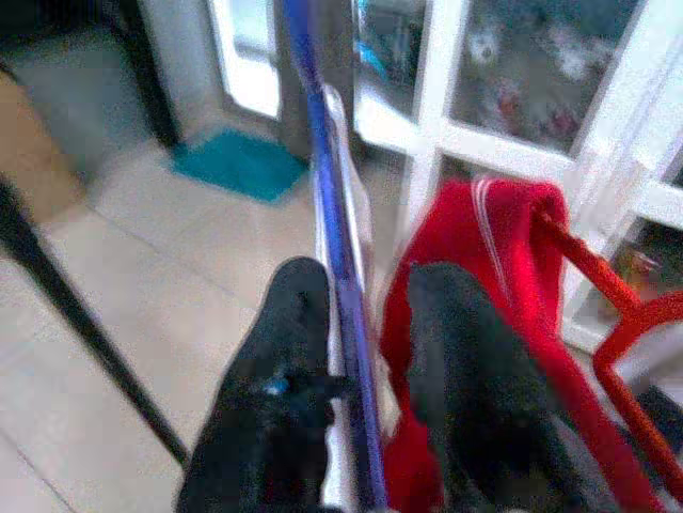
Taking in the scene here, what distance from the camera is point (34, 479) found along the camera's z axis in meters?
0.84

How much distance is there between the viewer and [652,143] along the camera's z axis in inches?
25.50

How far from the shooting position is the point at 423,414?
0.07m

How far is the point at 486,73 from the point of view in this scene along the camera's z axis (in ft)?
2.66

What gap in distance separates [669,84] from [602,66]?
123mm

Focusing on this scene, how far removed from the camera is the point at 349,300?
0.10 metres

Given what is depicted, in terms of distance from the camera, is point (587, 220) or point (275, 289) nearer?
point (275, 289)

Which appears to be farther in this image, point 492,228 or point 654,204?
point 654,204

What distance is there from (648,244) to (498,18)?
52.2 centimetres

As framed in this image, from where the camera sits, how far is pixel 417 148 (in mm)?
917

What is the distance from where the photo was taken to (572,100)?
0.75 m

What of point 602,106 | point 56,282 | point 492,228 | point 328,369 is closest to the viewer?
point 328,369

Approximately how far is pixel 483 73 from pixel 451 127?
0.371 ft

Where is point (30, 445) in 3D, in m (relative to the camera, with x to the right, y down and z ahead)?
(-0.627, 0.381, 0.887)

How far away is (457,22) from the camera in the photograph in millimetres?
728

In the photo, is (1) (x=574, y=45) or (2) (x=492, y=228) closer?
(2) (x=492, y=228)

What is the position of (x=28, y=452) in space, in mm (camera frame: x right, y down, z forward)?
(-625, 393, 879)

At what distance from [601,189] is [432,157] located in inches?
12.63

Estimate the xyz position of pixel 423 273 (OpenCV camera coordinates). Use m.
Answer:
(0.017, 0.003, 0.089)

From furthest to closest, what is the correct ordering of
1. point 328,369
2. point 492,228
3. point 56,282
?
point 56,282
point 492,228
point 328,369

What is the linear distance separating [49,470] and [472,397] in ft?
3.49

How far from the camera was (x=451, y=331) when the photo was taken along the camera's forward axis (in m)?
0.07

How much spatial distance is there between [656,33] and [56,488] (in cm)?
124.3
